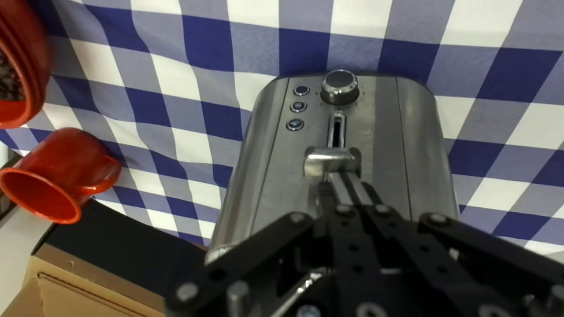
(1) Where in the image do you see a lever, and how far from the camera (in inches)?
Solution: column 330, row 160, 6.6 in
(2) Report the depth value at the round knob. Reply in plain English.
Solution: Estimated at 8.4 in.
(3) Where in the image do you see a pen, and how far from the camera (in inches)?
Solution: I can't tell, because I don't see any pen.
